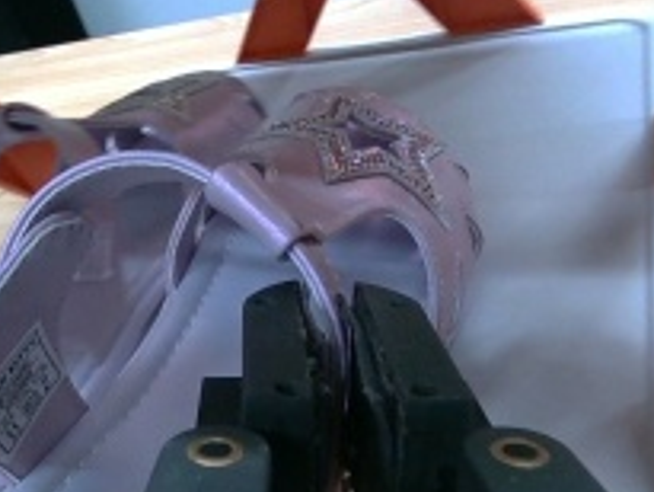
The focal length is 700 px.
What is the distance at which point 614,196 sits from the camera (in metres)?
0.21

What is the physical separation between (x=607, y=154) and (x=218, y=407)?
0.18 m

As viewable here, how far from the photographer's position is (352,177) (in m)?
0.14

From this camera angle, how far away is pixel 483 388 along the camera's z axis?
169mm

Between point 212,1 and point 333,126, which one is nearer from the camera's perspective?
point 333,126

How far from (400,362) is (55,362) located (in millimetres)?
104

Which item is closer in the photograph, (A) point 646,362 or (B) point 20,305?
(B) point 20,305

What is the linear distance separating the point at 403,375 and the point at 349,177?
0.06 m

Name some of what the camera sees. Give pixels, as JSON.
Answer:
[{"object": "lilac sandal", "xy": [119, 282]}]

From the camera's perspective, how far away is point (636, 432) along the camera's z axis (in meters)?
0.15

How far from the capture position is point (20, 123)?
7.65 inches

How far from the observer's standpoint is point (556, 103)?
0.840 feet

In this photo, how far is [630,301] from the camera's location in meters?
0.18

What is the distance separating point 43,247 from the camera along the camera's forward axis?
5.54 inches

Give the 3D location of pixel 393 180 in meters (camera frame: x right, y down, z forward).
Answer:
(0.013, -0.013, 0.143)

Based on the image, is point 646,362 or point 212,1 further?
point 212,1

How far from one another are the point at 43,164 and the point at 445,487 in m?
0.25

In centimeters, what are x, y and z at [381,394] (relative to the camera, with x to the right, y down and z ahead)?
(0.6, 1.7, 8.1)
